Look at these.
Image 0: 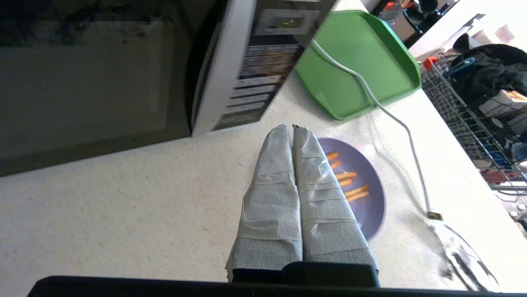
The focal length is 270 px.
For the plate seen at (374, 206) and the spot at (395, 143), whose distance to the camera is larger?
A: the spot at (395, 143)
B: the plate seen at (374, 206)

A

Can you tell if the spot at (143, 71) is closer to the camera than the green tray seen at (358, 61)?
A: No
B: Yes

B

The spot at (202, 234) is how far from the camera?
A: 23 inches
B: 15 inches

B

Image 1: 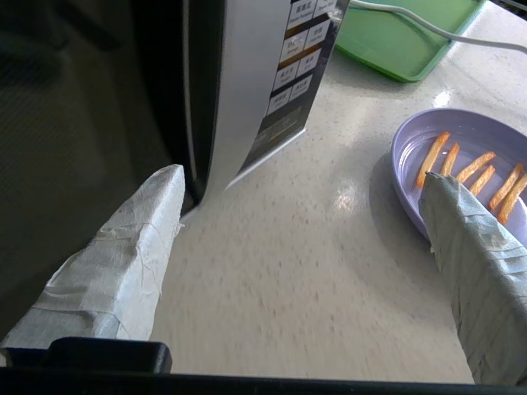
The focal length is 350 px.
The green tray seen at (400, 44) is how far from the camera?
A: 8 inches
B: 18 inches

B

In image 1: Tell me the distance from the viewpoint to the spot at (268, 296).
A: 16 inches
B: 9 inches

B

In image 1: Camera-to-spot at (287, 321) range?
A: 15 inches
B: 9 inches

B

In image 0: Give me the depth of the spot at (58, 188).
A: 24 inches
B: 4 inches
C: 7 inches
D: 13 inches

D

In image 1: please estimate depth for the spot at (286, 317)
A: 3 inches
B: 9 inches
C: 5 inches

B

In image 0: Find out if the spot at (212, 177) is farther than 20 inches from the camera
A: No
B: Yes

A

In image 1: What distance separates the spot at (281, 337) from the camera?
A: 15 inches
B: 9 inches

B

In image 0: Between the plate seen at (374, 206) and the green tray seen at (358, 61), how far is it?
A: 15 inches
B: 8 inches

A

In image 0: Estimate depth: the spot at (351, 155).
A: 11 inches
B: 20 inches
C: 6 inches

B

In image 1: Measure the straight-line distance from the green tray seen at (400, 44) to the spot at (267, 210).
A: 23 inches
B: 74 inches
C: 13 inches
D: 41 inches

C

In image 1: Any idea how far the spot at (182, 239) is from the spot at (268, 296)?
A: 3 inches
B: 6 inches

A

